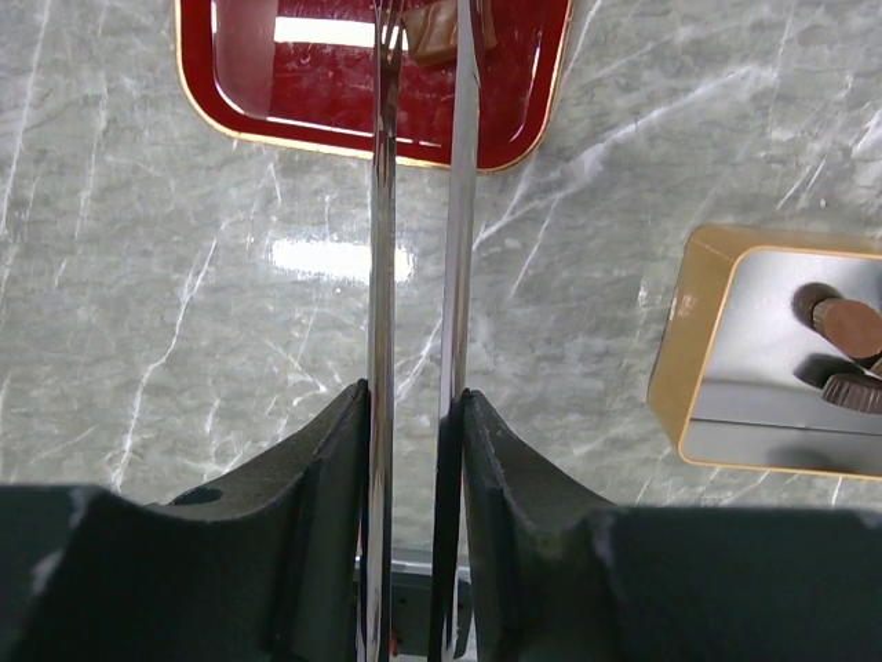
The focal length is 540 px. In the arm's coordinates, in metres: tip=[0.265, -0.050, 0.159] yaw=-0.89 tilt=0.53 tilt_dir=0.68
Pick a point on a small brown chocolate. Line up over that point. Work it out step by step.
Small brown chocolate: pixel (846, 323)
Spot straight below the gripper: (432, 269)
Error right in the image ≈ 0.213 m
Error up in the image ≈ -0.020 m
Image right, in the arm's axes = (cos(yaw), sin(yaw)) = (cos(-0.89), sin(-0.89)) = (0.629, -0.777)
Image up, in the arm's axes = (-sin(yaw), cos(yaw)) = (0.777, 0.629)
Move = error right × image right + error up × image up = 0.213 × (0.629, -0.777) + (-0.020) × (0.777, 0.629) = (0.118, -0.178) m
Target = tip + move = (0.265, -0.050) + (0.118, -0.178) = (0.383, -0.228) m
Length of the move = √(0.118² + (-0.178)²) = 0.214 m
Lined up to begin with (within 0.02 m)? 0.214 ≥ 0.02, so no
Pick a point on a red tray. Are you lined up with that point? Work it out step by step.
Red tray: pixel (277, 72)
Spot straight below the gripper: (432, 269)
Error right in the image ≈ -0.073 m
Error up in the image ≈ 0.097 m
Image right, in the arm's axes = (cos(yaw), sin(yaw)) = (cos(-0.89), sin(-0.89)) = (0.629, -0.777)
Image up, in the arm's axes = (-sin(yaw), cos(yaw)) = (0.777, 0.629)
Move = error right × image right + error up × image up = -0.073 × (0.629, -0.777) + 0.097 × (0.777, 0.629) = (0.029, 0.118) m
Target = tip + move = (0.265, -0.050) + (0.029, 0.118) = (0.294, 0.068) m
Length of the move = √(0.029² + 0.118²) = 0.122 m
Lined up (within 0.02 m)? 0.122 ≥ 0.02, so no
